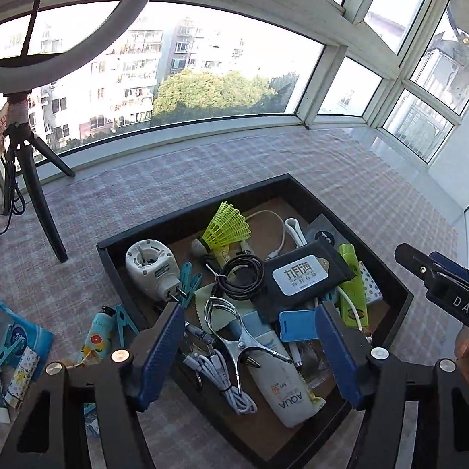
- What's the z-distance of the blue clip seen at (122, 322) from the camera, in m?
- Maybe 0.237 m.
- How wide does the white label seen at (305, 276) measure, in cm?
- Close to 4.0 cm.
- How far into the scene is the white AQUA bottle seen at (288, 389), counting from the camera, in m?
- The depth is 0.229 m.
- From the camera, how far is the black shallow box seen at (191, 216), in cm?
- About 32.8 cm from the camera.
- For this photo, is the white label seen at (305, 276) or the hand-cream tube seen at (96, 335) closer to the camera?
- The closer one is the hand-cream tube.
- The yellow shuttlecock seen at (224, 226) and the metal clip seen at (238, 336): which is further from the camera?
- The yellow shuttlecock, I'd say.
